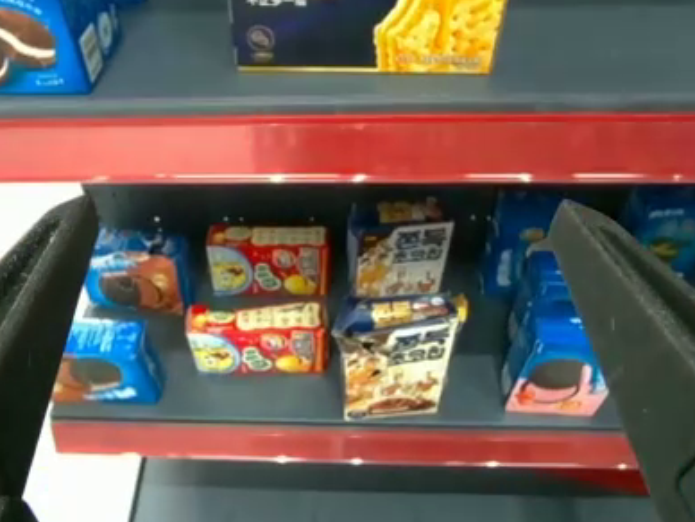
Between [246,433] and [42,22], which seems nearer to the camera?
[42,22]

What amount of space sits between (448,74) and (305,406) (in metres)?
0.418

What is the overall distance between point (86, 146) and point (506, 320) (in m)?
0.541

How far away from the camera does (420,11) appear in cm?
33.3

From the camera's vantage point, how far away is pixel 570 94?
35.0 cm

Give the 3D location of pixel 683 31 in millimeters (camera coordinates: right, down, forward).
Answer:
(218, -151, 410)

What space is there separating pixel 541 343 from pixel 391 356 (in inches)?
5.60

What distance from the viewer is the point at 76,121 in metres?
0.335

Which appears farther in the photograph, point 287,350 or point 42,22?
point 287,350

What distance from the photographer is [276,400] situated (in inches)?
25.99

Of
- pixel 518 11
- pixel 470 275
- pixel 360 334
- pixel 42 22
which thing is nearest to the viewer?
pixel 42 22

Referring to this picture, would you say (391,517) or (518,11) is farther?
(391,517)

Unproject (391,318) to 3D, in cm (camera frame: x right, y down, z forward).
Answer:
(3.9, 5.3, 56.7)

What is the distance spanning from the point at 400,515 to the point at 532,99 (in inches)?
28.63

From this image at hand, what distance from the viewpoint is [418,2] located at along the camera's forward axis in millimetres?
330

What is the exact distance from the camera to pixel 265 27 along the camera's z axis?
0.341 metres

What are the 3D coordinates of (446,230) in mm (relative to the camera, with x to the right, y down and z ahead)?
(105, -34, 656)

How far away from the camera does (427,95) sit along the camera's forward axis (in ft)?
1.138

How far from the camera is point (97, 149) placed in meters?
0.342

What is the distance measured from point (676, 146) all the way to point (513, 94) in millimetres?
97

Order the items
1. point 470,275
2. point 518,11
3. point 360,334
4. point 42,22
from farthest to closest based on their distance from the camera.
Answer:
point 470,275 → point 360,334 → point 518,11 → point 42,22

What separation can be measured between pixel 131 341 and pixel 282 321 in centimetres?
16.2

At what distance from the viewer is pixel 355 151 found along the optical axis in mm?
345
